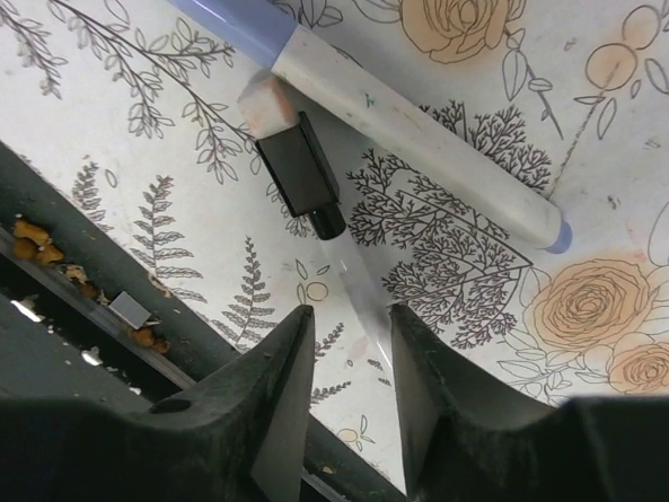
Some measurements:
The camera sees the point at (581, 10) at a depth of 111 mm.
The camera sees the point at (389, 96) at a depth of 116 mm.
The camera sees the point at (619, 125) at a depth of 125 mm.
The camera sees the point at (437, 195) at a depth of 137 mm.
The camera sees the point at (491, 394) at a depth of 78 mm.
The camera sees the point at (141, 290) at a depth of 179 mm.
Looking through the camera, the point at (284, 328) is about 120 mm away.
